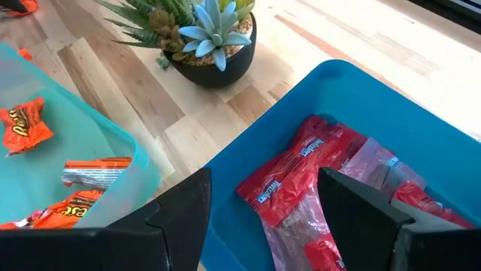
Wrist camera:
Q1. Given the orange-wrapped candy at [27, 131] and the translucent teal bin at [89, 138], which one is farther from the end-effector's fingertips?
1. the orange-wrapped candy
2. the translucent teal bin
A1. 1

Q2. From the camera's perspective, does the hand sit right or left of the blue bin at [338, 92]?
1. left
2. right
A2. 1

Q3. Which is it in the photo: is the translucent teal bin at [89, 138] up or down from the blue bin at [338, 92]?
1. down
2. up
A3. 1

